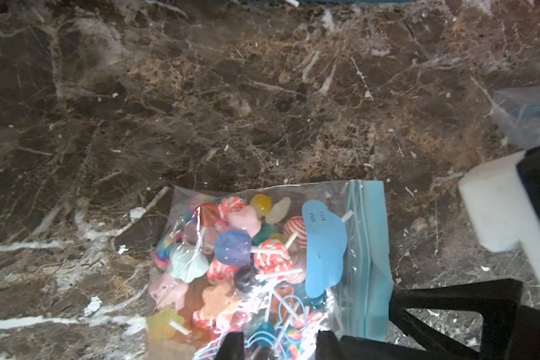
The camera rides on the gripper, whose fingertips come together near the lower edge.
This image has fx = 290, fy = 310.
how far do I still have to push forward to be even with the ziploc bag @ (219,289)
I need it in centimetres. 6.3 cm forward.
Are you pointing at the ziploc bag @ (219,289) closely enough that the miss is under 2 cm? No.
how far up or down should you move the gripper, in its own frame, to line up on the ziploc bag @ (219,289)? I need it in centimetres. 4.0 cm down.
